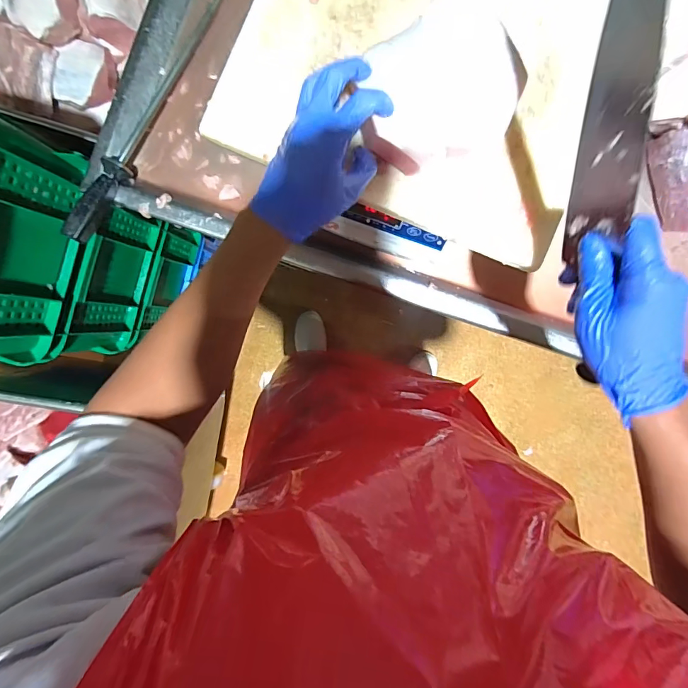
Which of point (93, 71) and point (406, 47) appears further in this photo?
point (93, 71)

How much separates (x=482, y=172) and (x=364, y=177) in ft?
0.42

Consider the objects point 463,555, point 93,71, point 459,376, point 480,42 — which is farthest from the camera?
point 459,376

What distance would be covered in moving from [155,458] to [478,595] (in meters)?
0.23

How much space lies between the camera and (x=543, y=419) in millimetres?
1467

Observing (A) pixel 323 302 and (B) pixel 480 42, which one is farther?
(A) pixel 323 302

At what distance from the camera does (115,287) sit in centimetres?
86.0

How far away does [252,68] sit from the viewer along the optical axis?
399mm

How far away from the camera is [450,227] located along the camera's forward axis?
0.42 meters

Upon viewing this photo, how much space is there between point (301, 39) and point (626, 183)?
1.110 feet

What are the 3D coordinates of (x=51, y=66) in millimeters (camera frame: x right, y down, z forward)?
(-569, -543, 753)

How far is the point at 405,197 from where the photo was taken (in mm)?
411

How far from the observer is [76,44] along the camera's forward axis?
0.76m

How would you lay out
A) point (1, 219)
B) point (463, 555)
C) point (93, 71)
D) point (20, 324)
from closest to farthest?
point (463, 555), point (1, 219), point (20, 324), point (93, 71)

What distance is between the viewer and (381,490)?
0.22 meters

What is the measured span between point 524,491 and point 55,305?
0.74m

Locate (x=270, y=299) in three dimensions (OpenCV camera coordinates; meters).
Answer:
(-0.250, -0.161, 1.417)

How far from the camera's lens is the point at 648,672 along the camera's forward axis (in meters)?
0.17

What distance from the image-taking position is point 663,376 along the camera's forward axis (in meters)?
0.30

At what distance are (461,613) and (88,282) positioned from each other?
792mm

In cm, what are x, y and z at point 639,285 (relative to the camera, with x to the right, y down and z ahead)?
(21.0, -4.3, 29.3)

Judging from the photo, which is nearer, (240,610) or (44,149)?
(240,610)

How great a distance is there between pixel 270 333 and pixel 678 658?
1.33 m
